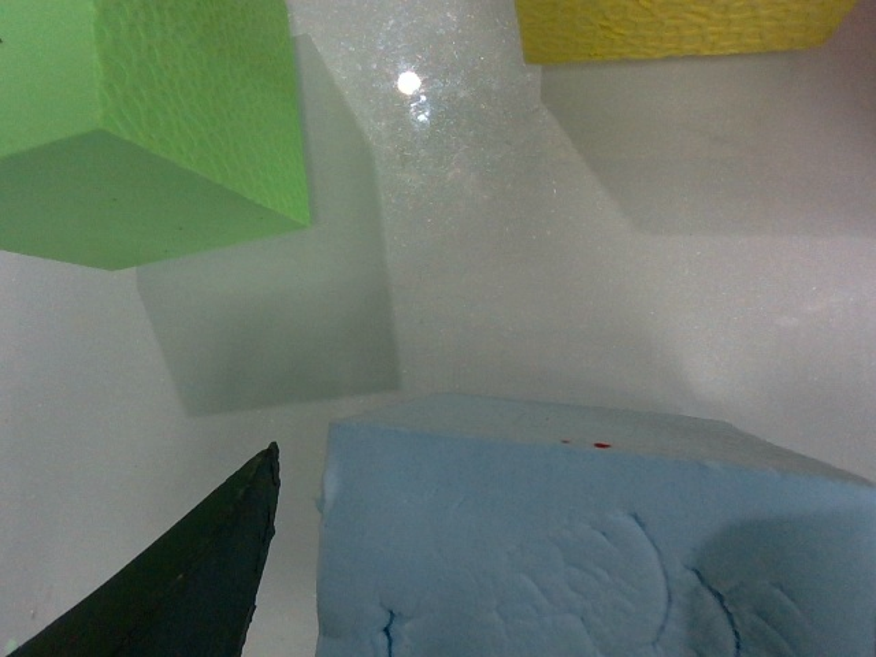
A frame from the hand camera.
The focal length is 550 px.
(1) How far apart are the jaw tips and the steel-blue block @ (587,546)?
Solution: 0.039 meters
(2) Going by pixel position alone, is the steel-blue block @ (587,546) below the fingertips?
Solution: yes
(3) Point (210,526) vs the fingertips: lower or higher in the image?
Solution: lower
